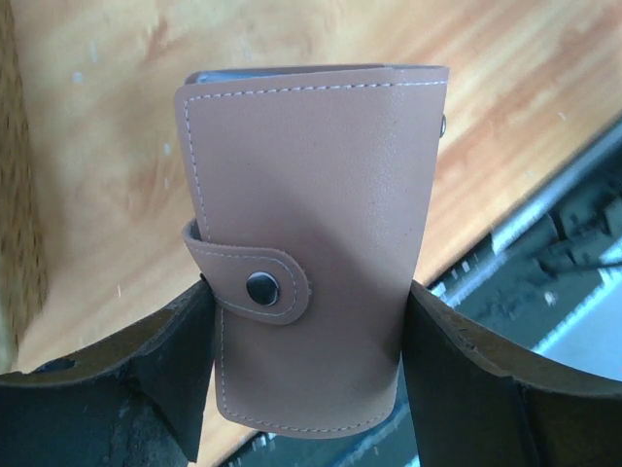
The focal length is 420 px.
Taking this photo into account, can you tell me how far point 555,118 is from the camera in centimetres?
28.0

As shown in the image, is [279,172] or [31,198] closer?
[279,172]

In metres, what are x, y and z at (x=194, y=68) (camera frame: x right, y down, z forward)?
(-0.053, -0.075, 0.192)

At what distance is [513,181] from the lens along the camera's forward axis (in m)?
0.283

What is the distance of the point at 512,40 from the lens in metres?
0.249

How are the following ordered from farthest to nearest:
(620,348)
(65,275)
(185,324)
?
(620,348) > (65,275) > (185,324)

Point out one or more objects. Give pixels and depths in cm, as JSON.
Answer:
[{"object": "card holder", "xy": [313, 196], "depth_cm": 10.5}, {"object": "desk", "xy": [517, 87], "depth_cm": 26.0}]

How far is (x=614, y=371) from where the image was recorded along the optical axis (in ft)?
1.322

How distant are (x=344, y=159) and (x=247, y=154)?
0.94 inches

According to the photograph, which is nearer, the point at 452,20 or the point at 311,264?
the point at 311,264

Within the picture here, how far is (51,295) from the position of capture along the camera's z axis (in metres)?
0.198

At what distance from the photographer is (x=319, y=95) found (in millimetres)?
96

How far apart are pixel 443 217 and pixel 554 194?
0.098 meters

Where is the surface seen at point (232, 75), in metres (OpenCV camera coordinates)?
(-0.020, -0.039, 0.105)

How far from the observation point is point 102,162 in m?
0.190

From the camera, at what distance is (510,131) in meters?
0.269

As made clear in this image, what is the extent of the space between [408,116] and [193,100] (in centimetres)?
5.2

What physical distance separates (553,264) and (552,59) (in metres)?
0.147
